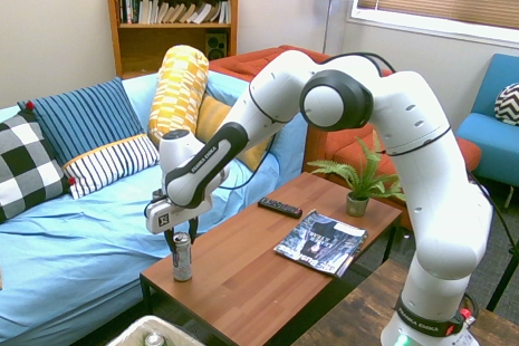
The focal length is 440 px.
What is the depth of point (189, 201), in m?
0.98
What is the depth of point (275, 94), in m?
0.83
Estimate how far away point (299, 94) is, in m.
0.82
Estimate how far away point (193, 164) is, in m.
0.94
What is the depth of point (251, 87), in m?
0.87
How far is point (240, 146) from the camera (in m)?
0.89
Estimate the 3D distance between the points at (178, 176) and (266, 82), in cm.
27.8
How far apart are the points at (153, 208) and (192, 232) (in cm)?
17.5
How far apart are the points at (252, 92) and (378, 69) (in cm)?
23.3
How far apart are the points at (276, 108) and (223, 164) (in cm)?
15.6
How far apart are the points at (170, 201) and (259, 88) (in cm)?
40.3
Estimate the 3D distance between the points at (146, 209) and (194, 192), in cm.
19.5
